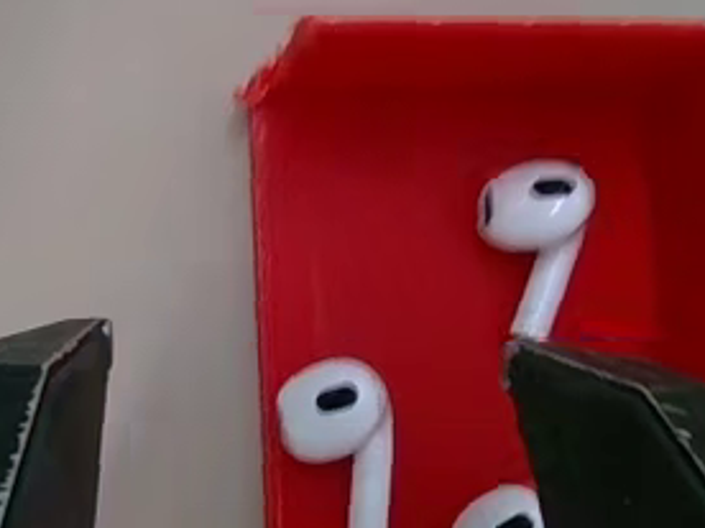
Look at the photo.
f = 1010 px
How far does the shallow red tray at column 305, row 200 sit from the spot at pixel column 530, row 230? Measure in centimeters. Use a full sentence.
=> The spot at pixel column 530, row 230 and the shallow red tray at column 305, row 200 sit about 3.4 centimetres from each other.
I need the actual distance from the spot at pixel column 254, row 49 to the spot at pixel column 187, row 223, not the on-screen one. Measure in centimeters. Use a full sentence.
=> In the real scene, the spot at pixel column 254, row 49 and the spot at pixel column 187, row 223 are separated by 2.9 centimetres, point to point.
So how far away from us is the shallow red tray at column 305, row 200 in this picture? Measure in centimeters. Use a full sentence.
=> The shallow red tray at column 305, row 200 is at a depth of 15.4 centimetres.
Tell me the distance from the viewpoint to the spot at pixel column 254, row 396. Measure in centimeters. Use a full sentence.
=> From the viewpoint of this photo, the spot at pixel column 254, row 396 is 15.0 centimetres away.
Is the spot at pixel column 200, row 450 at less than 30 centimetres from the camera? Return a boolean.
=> True
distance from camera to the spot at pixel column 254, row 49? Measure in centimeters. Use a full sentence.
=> The distance between the lens and the spot at pixel column 254, row 49 is 15.5 centimetres.
